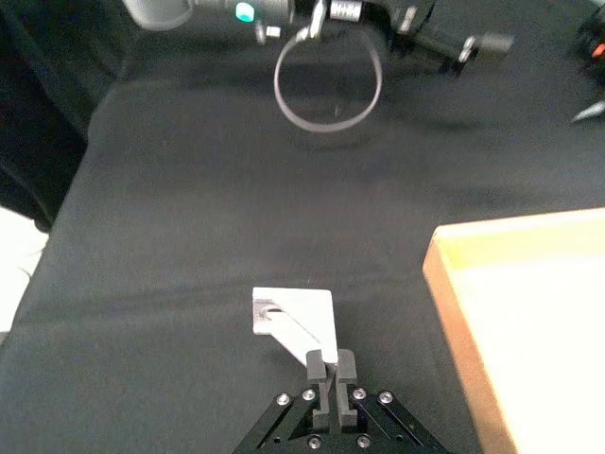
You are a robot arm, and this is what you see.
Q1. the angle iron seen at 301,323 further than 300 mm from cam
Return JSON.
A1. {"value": false}

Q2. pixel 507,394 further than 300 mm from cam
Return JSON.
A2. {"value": false}

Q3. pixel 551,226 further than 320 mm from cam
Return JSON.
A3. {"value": false}

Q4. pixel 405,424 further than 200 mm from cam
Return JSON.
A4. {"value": false}

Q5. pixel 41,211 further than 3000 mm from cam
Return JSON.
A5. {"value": false}

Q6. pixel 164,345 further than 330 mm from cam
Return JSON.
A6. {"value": false}

